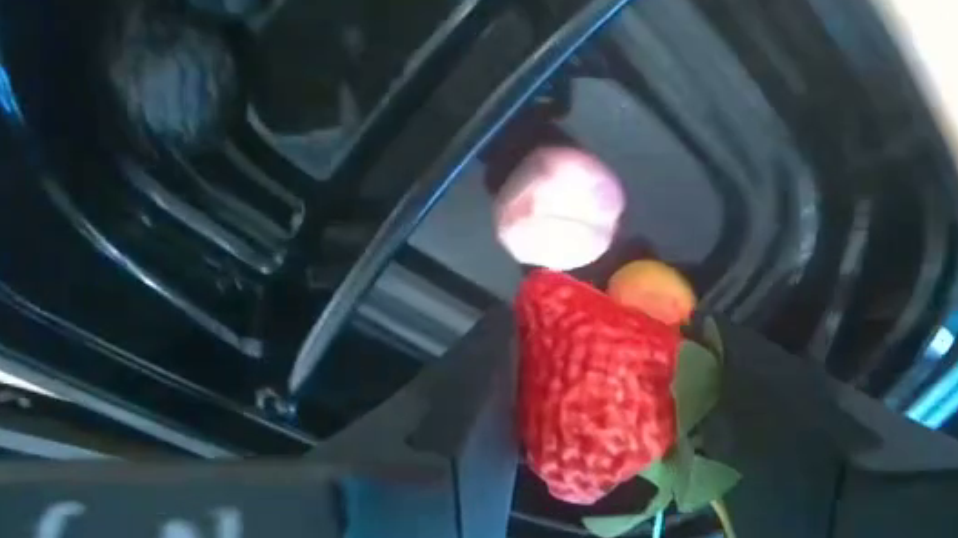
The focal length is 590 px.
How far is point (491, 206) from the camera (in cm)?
15.9
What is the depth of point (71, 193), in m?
0.115
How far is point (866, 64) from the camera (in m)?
0.123
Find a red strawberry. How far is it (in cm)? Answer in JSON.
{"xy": [597, 349], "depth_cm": 8.7}
